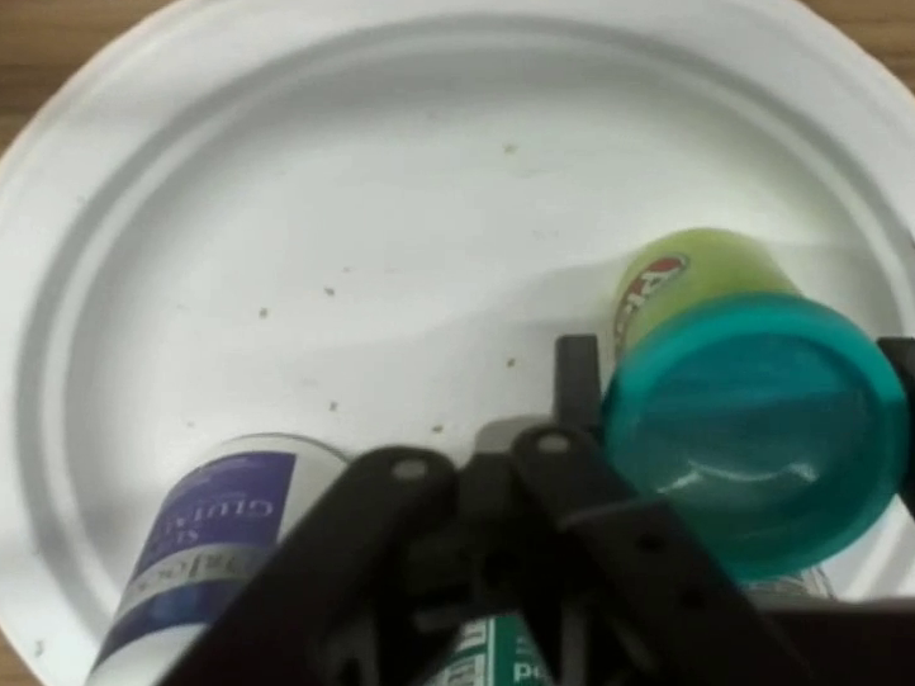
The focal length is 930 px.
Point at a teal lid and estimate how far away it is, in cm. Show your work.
Pixel: (754, 414)
Edge pixels: (658, 327), (873, 522)
Span in the image = sqrt((873 - 658)**2 + (522 - 327)**2) = 290 px
Real span ~ 4.9 cm
Depth = focal length * real span / span in the image = 930 * 4.9 / 290 = 15.7 cm
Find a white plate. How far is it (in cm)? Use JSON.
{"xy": [332, 194], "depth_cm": 18.4}
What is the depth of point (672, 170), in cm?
18.5
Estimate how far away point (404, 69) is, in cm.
16.9
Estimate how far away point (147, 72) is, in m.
0.161
